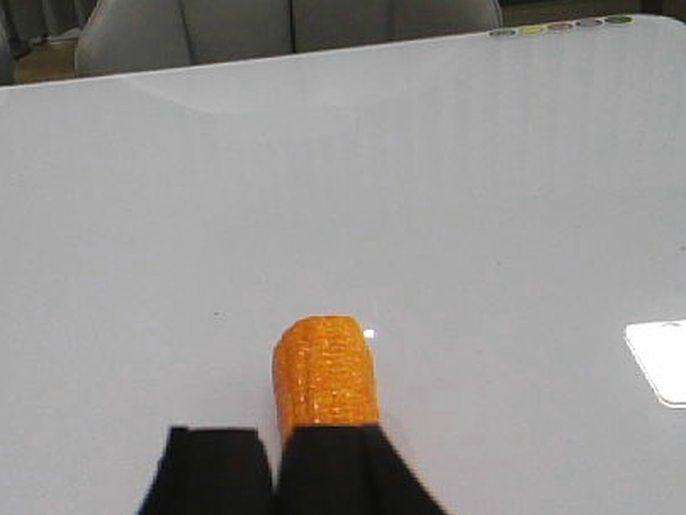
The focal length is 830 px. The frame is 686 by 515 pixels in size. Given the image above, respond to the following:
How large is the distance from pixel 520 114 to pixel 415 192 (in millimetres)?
155

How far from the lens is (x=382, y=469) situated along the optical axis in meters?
0.11

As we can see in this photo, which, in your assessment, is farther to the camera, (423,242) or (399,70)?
(399,70)

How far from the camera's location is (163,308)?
1.522 feet

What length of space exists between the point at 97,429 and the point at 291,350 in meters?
0.10

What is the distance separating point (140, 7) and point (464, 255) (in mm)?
624

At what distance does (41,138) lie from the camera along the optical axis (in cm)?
71.0

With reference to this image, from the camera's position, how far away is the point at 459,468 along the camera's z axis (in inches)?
13.67

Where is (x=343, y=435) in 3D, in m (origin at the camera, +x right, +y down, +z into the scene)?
(0.000, 0.024, 0.115)

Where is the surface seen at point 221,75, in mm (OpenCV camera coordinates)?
(-120, -181, 825)

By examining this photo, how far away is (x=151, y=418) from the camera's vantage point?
38.3 centimetres

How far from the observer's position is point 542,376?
1.295ft

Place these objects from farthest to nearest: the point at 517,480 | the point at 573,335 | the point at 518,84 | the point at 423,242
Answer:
the point at 518,84 → the point at 423,242 → the point at 573,335 → the point at 517,480

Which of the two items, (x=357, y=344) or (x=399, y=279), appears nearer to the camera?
(x=357, y=344)

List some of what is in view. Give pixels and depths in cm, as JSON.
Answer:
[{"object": "corn", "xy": [325, 373], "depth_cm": 33.1}]

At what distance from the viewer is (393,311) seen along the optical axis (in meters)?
0.45

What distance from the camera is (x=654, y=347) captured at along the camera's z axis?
1.342ft

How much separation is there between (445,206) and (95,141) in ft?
1.05
